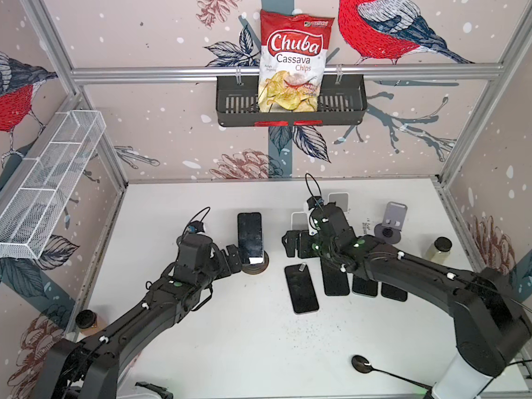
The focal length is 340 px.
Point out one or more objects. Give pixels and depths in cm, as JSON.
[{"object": "red Chuba cassava chips bag", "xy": [292, 47], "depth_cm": 84.5}, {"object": "black ladle spoon", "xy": [361, 364], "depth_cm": 81.0}]
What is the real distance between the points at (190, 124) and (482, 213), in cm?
97.2
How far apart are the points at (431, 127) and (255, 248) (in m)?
0.704
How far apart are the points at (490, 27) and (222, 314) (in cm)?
103.4
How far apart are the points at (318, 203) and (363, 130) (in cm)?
47.1
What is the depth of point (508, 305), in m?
0.482
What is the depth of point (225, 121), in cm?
93.9
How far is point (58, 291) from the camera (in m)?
0.922
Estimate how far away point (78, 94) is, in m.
0.967
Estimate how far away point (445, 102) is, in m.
1.049
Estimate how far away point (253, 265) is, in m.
0.952
